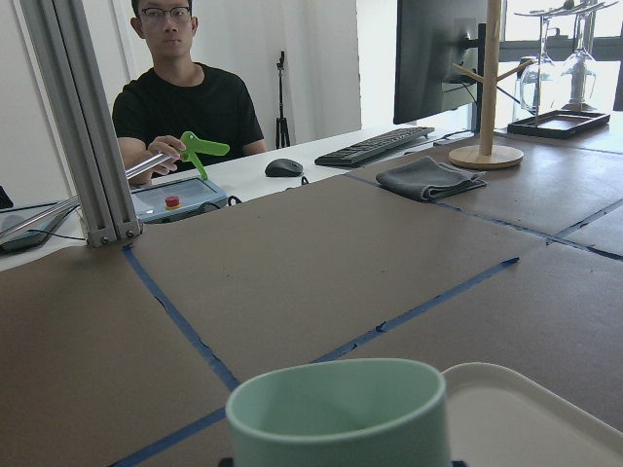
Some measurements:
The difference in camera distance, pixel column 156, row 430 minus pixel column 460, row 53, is -0.832 m.
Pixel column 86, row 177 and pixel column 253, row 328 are 0.322 m apart.
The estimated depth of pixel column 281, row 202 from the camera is 0.715 m.
